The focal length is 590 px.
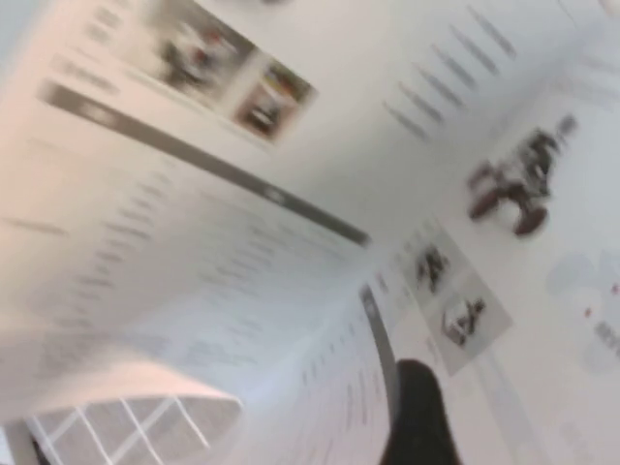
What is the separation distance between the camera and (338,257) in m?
0.32

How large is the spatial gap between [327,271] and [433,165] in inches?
3.19

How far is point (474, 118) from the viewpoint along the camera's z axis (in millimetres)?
287

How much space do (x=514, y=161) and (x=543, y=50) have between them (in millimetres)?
52

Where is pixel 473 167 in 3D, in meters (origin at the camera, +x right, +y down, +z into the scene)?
(0.083, -0.039, 0.294)

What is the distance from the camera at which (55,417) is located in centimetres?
44.6

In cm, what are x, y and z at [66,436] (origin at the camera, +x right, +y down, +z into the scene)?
(-17.9, 14.2, 44.0)

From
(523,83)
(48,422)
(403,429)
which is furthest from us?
(48,422)

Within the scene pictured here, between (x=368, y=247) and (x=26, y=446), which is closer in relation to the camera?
(x=368, y=247)

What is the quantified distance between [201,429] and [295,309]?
0.376 feet

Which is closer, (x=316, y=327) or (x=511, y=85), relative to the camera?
(x=511, y=85)

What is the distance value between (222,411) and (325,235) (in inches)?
5.74

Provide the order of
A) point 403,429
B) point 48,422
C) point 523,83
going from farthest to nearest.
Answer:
point 48,422 > point 523,83 > point 403,429

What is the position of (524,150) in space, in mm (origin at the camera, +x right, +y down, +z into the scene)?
(101, -44, 275)

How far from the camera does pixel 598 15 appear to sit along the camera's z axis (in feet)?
0.88

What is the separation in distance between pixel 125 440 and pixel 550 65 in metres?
0.35

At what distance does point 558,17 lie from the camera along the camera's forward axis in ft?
0.88

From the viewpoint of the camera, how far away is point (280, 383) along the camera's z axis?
1.154ft

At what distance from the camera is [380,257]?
319mm

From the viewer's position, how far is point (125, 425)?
414 millimetres

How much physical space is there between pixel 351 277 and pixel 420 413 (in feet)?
0.77

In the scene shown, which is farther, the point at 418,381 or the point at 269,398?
the point at 269,398

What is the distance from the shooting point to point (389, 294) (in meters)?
0.31
